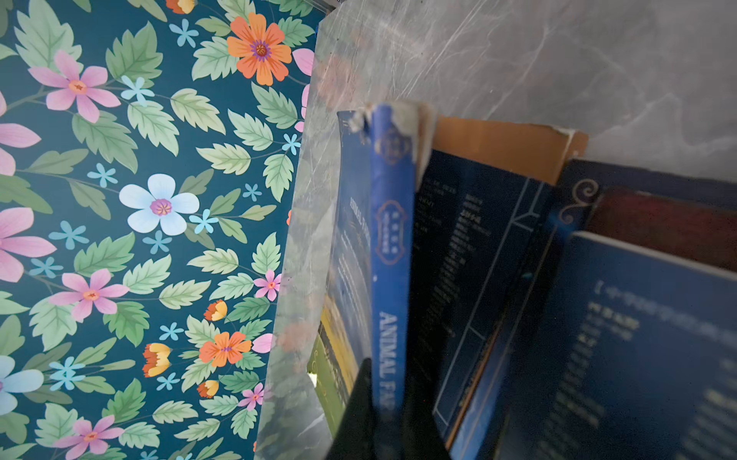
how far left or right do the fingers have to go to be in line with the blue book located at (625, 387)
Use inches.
3.0 inches right, roughly.
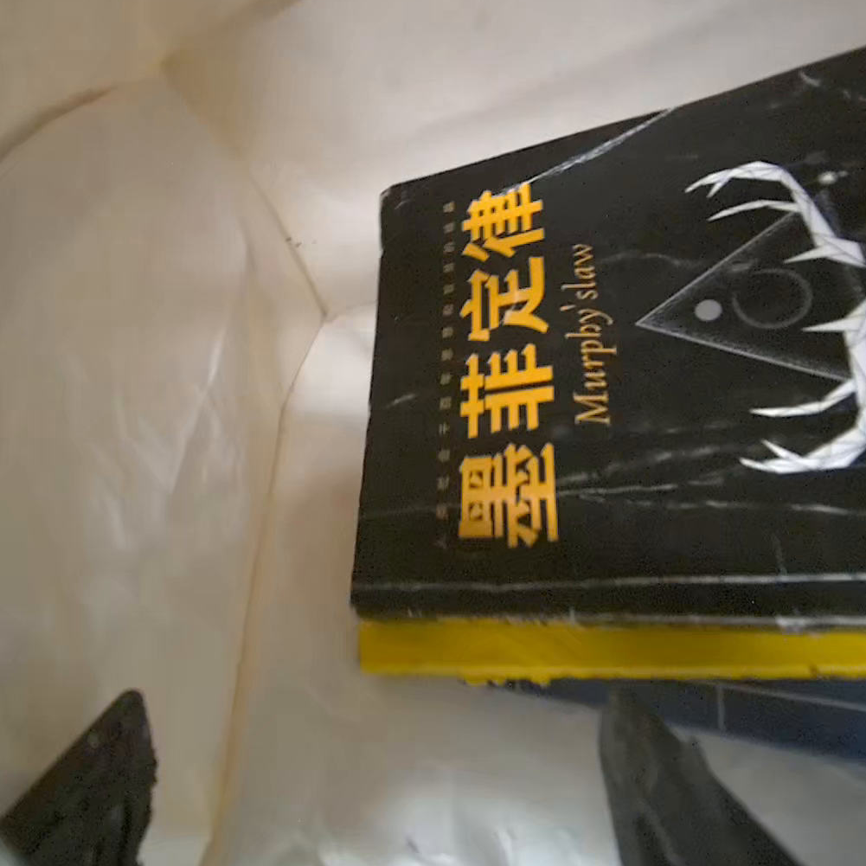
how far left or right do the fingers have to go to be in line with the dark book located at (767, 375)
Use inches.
3.7 inches right, roughly.
